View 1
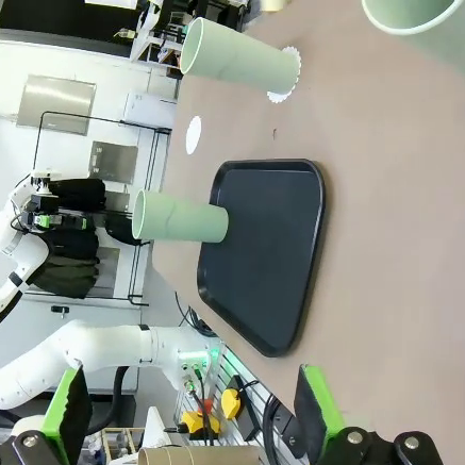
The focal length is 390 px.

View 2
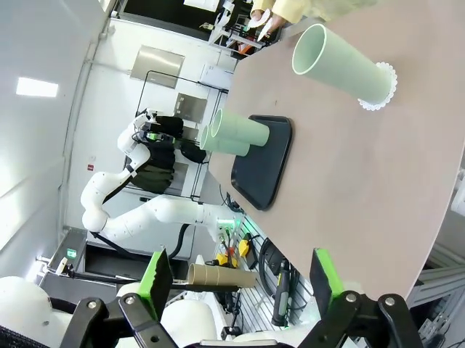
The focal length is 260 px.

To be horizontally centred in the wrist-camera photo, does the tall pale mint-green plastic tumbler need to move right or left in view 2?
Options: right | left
left
